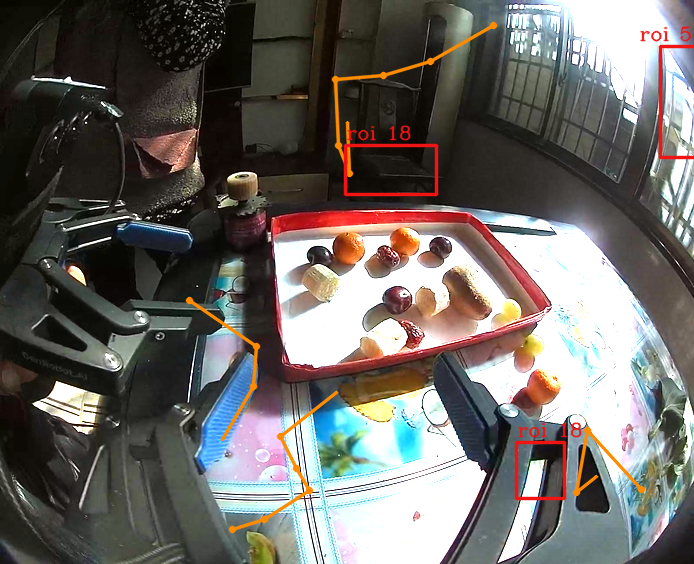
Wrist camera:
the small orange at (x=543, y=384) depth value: 173 mm.
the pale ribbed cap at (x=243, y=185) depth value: 248 mm.
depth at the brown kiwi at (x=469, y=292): 236 mm.
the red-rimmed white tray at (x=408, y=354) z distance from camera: 188 mm.
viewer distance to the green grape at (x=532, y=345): 219 mm.
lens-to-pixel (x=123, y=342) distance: 77 mm.
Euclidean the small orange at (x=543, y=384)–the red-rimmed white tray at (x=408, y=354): 133 mm.
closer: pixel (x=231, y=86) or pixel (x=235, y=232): Pixel (x=235, y=232).
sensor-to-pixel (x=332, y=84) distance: 1458 mm.
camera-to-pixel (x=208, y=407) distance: 74 mm.
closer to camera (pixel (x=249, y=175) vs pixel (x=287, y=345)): Pixel (x=287, y=345).
